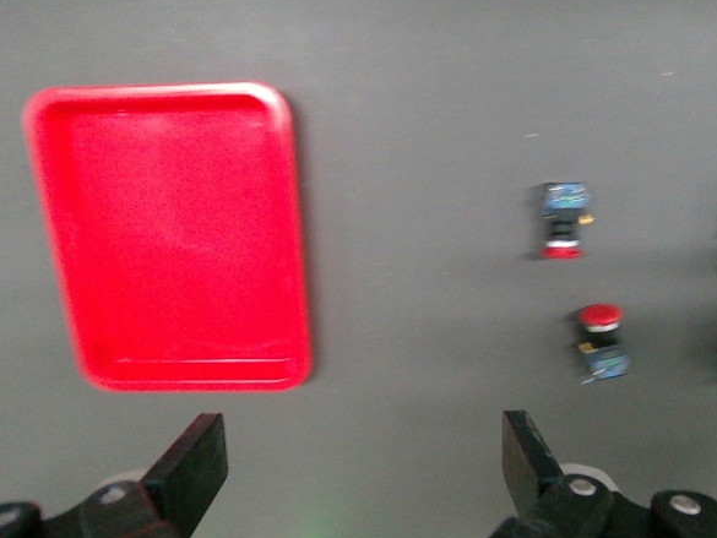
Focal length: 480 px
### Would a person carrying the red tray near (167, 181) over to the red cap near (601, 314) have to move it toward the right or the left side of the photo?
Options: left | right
right

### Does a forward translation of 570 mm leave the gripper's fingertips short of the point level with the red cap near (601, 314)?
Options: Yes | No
No

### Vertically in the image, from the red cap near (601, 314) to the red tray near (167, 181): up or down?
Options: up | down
up

